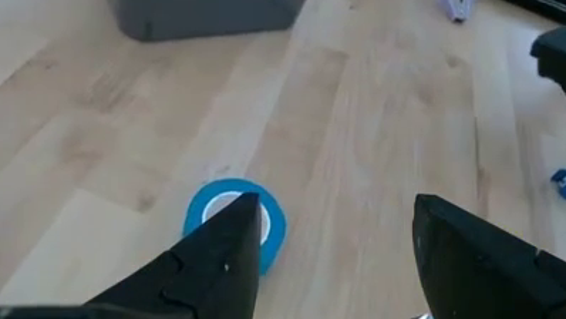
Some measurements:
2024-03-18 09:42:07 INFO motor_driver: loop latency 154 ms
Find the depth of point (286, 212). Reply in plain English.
The depth is 32.9 cm.

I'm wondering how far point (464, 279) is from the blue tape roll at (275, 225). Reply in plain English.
Looks like 21.4 cm.

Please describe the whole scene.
A black two-fingered gripper reaches over a light wooden surface, with a roll of blue tape partly hidden behind its left finger. A dark grey container sits at the top of the view. A few other small or partly visible objects are near the top right and right edge.

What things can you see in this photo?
A roll of blue tape, a dark grey container, a small light purple object, a small blue object, some black items at the edge and two black gripper fingers are in view on a wooden surface.

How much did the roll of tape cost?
The photo can't show its price.

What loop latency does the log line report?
154 ms

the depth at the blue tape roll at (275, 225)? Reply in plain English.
That's 29.1 cm.

